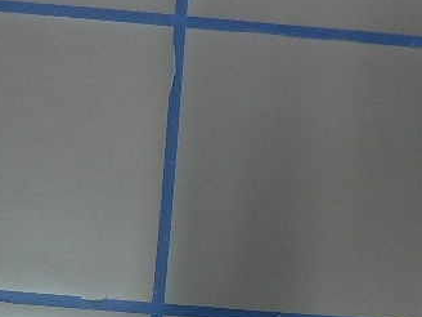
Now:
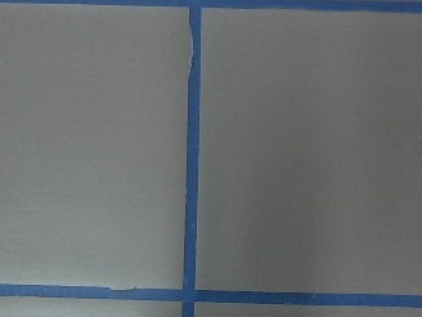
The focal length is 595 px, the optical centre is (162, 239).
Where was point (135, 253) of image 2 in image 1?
[108, 264]
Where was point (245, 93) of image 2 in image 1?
[223, 113]
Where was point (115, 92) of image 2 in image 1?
[96, 105]
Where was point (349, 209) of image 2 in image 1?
[319, 232]
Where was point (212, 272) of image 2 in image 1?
[182, 287]
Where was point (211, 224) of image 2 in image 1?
[184, 240]
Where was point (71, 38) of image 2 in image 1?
[56, 49]
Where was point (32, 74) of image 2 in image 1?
[16, 82]
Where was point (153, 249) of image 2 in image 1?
[126, 261]
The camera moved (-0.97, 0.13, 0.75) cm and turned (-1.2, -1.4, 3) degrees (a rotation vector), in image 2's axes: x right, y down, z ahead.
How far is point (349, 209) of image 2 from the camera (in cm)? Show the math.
Match in image 1: (319, 232)
Lens distortion: small
Corrected for the turn = (319, 232) rotated by (1.2, 1.4, -3) degrees = (334, 211)
Disparity in x = 334 - 349 = -15 px
Pixels from centre = 334 - 162 = 172 px
Depth = (focal length × move right - pixels from centre × move ahead) / disparity = (595 × (-0.97) - 172 × 0.75) / (-15) = (-577.15 - 129) / (-15) = -706.15 / (-15) = 47.1 cm
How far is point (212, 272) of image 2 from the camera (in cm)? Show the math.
Match in image 1: (182, 287)
Lens distortion: small
Corrected for the turn = (182, 287) rotated by (1.2, 1.4, -3) degrees = (199, 273)
Disparity in x = 199 - 212 = -13 px
Pixels from centre = 199 - 162 = 37 px
Depth = (focal length × move right - pixels from centre × move ahead) / disparity = (595 × (-0.97) - 37 × 0.75) / (-13) = (-577.15 - 27.75) / (-13) = -604.9 / (-13) = 46.5 cm
